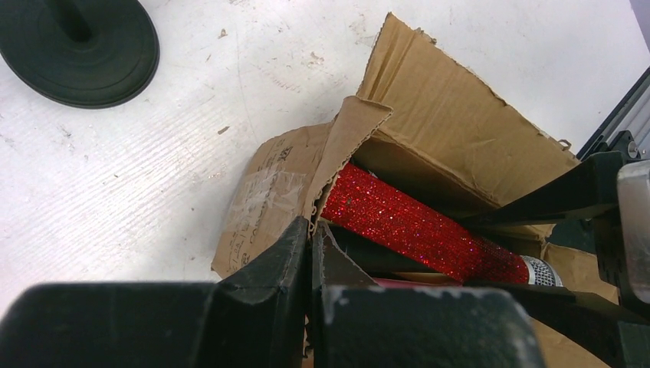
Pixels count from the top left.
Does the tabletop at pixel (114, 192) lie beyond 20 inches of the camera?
No
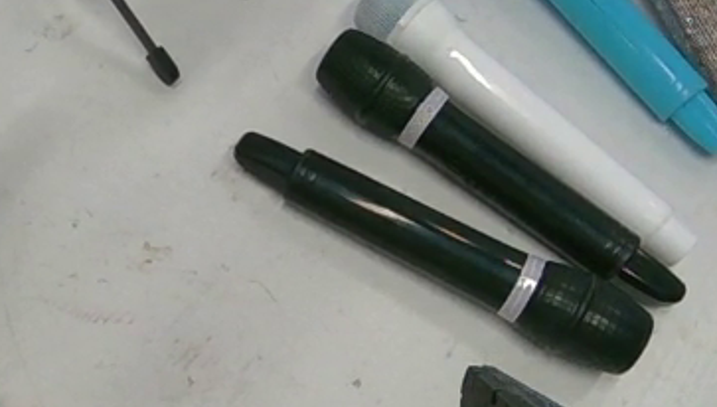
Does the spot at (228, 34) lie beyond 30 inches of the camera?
No
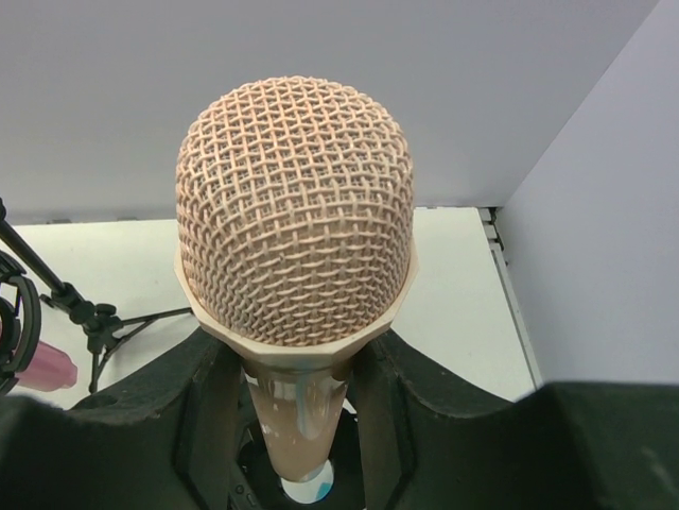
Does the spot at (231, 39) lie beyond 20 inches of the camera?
No
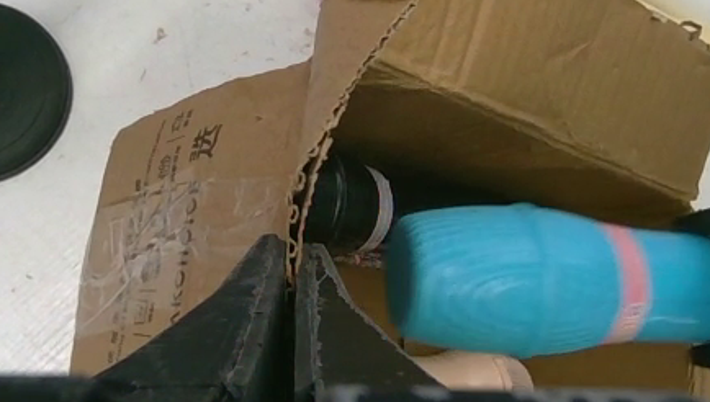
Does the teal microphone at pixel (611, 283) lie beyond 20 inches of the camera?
No
